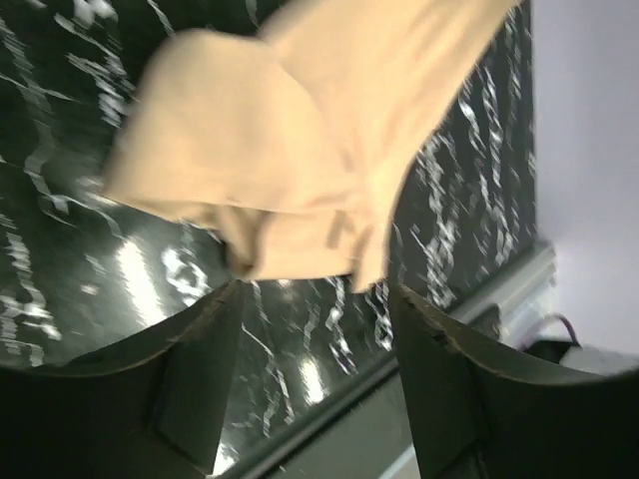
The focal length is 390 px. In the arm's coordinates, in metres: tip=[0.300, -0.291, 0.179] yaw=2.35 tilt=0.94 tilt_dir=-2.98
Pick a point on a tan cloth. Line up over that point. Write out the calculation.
Tan cloth: at (278, 139)
Where the gripper would land: (172, 241)
Gap right in the picture: about 0.053 m
Gap up in the picture: about 0.072 m
Picture right, in the arm's axes = (cos(yaw), sin(yaw)) = (cos(2.35), sin(2.35)) = (-0.703, 0.711)
Picture up, in the arm's axes = (-sin(yaw), cos(yaw)) = (-0.711, -0.703)
Move = gap right * picture right + gap up * picture up = 0.053 * (-0.703, 0.711) + 0.072 * (-0.711, -0.703) = (-0.088, -0.013) m
New position = tip + move = (0.300, -0.291) + (-0.088, -0.013) = (0.212, -0.304) m
Length of the move = sqrt((-0.088)^2 + (-0.013)^2) = 0.089 m
Lined up already (within 0.02 m)? 0.089 >= 0.02, so no
